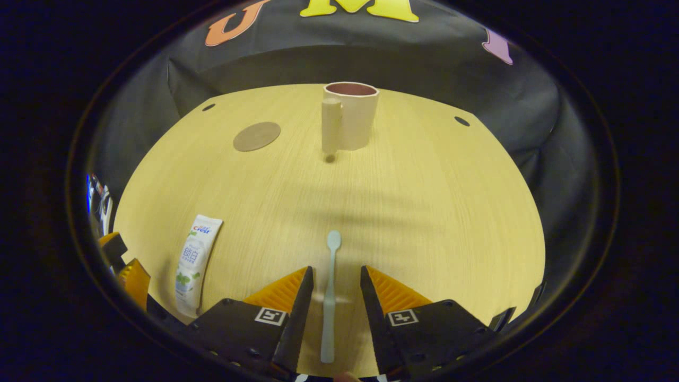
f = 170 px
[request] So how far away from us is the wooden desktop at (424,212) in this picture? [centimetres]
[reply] Depth: 19.7 cm.
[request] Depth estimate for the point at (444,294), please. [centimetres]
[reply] Around 14.3 cm.
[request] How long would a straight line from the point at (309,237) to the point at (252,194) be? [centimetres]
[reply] That's roughly 9.9 cm.
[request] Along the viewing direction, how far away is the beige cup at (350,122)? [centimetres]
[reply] Approximately 21.2 cm.
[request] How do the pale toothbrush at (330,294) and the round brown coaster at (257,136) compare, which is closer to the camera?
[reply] The pale toothbrush is nearer.
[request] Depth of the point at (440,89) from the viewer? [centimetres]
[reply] The point at (440,89) sits about 37.1 cm away.
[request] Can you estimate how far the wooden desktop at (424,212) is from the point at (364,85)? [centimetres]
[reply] 22.9 cm or so.
